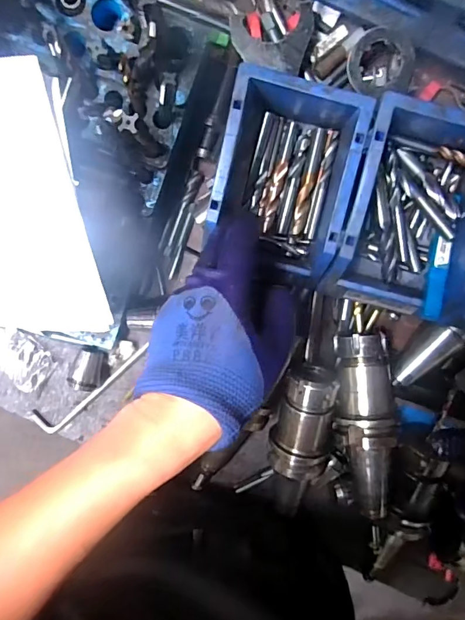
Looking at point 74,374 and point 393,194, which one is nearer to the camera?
point 393,194

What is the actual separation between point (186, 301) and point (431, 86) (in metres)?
0.316

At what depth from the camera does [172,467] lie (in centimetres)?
26.1

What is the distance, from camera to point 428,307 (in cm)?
34.5

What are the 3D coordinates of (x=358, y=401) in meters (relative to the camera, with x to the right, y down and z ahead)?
(0.116, 0.084, 0.406)

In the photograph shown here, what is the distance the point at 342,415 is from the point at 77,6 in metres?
0.415

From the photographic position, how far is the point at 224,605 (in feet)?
1.001

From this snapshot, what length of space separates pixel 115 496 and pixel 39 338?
0.840 ft

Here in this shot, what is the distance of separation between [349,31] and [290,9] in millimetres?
58

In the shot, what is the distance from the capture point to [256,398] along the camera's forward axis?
274 mm

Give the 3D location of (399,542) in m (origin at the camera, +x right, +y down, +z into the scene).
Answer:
(0.167, 0.232, 0.441)

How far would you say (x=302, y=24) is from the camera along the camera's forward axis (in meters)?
0.383

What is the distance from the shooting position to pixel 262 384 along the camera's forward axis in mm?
276

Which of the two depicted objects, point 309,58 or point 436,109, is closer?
point 436,109

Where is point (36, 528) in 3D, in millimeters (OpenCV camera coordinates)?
(-109, 122, 246)

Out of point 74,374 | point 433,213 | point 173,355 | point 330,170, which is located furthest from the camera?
point 74,374

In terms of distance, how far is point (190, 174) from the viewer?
426 mm

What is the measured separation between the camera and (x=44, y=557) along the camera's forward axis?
9.63 inches

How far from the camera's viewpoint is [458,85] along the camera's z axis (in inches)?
16.24

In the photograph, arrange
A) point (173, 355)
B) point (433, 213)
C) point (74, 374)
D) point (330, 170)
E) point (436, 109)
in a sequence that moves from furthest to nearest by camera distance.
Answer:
point (74, 374)
point (330, 170)
point (433, 213)
point (436, 109)
point (173, 355)

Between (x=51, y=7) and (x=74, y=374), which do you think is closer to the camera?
(x=51, y=7)

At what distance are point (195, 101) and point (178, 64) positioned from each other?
1.97 inches

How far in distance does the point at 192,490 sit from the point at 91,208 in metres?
0.298
